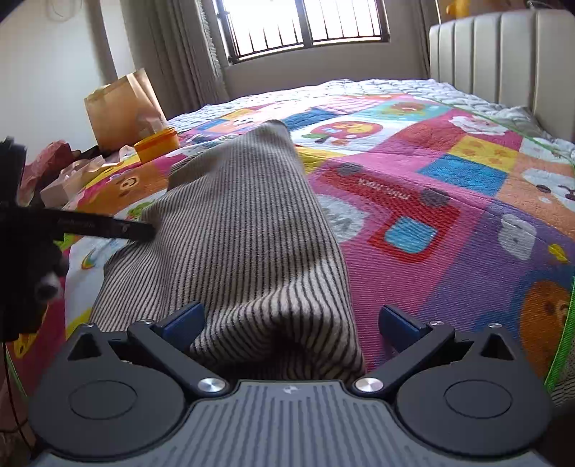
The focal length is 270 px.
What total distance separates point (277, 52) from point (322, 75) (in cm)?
42.7

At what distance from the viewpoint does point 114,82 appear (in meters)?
0.780

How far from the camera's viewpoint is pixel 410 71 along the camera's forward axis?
5.429 feet

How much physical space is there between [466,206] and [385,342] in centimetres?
14.5

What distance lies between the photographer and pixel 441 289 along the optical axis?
0.147 meters

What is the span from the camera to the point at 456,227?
0.180m

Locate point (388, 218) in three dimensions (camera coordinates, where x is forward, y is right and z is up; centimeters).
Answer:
(20.9, 8.0, 2.1)

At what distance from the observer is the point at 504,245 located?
154 millimetres

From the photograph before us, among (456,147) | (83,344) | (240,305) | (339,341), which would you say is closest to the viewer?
(83,344)

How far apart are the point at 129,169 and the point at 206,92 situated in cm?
176.6

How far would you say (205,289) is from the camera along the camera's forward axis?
0.155 m

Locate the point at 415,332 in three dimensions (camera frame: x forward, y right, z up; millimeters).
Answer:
(90, 47, -33)

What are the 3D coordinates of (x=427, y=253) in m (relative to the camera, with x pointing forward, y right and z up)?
(0.171, 0.095, -0.006)

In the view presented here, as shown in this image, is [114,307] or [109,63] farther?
[109,63]

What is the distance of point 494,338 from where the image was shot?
65 mm

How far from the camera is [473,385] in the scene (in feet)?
0.155

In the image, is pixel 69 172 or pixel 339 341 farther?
pixel 69 172

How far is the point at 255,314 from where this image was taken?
0.113 m

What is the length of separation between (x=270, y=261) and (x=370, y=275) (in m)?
0.066

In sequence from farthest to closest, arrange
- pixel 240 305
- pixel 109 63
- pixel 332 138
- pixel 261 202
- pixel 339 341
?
pixel 109 63 → pixel 332 138 → pixel 261 202 → pixel 240 305 → pixel 339 341

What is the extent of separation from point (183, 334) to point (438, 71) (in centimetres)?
141.7

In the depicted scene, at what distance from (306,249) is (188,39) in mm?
2438
